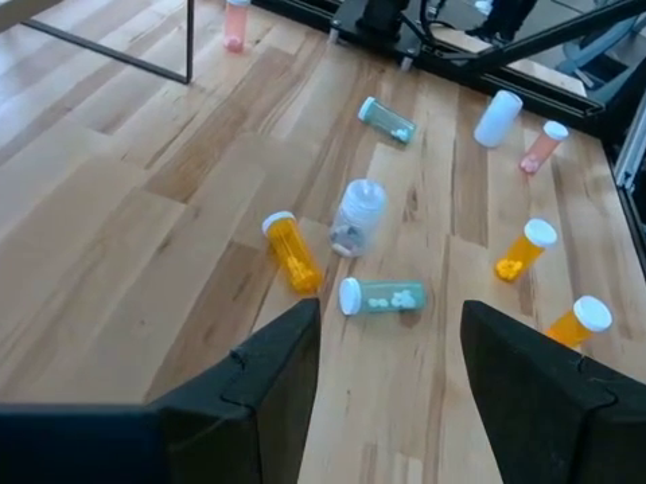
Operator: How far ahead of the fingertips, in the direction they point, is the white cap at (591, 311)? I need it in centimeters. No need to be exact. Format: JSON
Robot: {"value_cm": 19}
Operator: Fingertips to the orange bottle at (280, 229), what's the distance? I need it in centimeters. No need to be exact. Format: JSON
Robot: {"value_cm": 24}
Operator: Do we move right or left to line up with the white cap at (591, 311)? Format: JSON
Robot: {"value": "right"}
